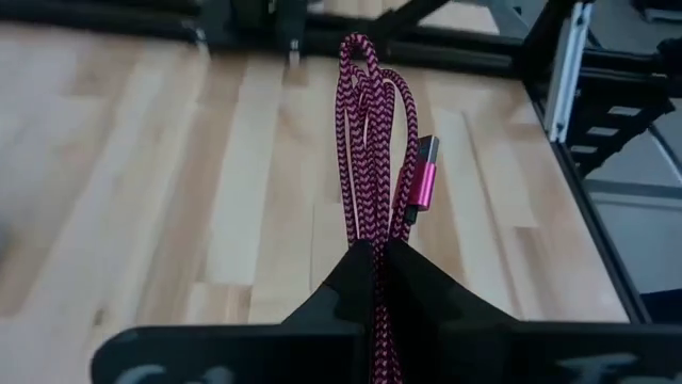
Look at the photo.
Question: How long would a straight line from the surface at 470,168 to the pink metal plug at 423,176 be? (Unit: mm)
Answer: ~277 millimeters

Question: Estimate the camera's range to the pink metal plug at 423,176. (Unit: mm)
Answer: ~109 millimeters

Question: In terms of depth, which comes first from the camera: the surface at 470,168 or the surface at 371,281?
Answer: The surface at 371,281

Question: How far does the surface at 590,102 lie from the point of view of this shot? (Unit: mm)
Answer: ~478 millimeters

